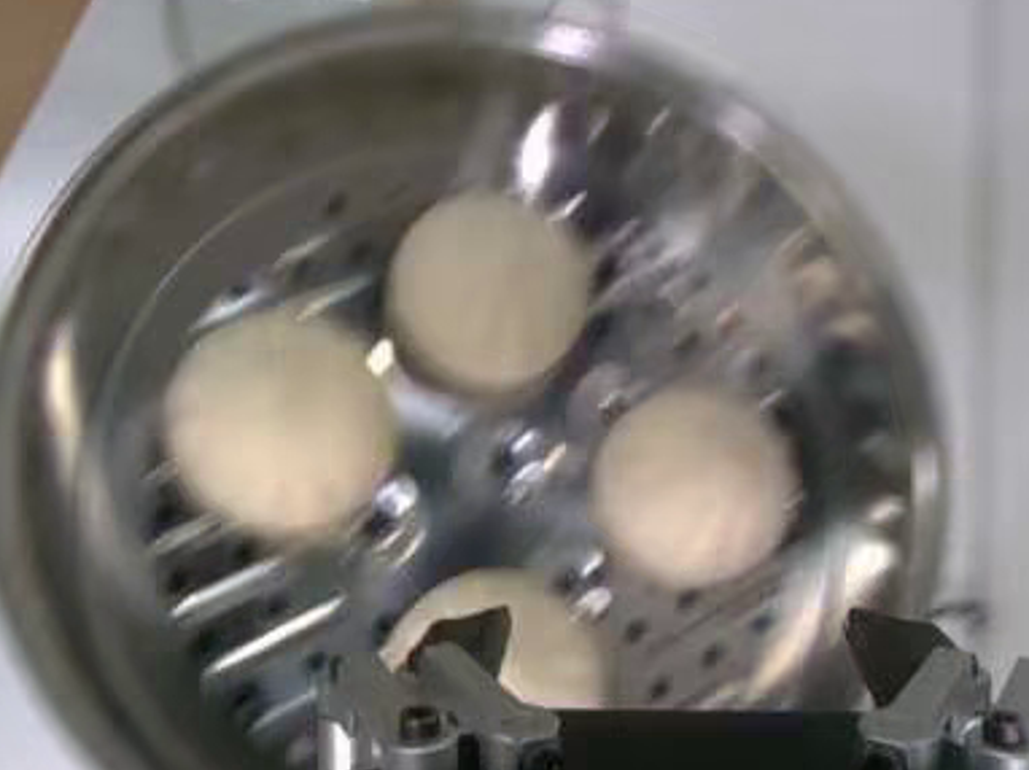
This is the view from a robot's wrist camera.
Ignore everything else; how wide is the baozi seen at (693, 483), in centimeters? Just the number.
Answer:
7.5
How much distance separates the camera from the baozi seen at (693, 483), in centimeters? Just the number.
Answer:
31.0
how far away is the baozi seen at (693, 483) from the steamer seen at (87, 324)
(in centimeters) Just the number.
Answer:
20.5
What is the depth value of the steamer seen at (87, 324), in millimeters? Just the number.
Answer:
281
